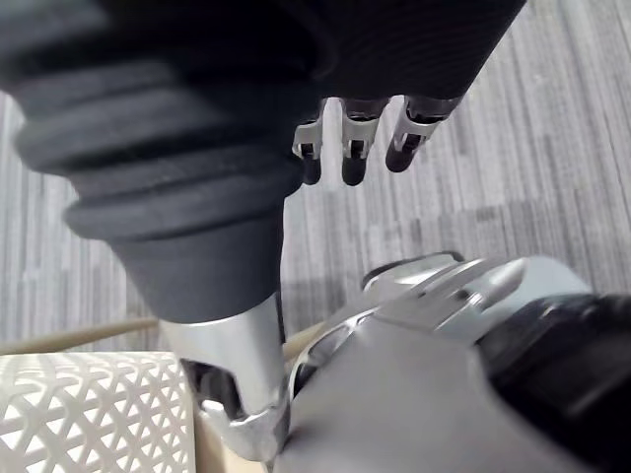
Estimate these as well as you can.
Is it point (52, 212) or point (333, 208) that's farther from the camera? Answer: point (52, 212)
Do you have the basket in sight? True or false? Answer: true
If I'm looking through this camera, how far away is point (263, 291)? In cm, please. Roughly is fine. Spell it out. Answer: six centimetres
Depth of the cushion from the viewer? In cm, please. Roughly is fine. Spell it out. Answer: cushion not found
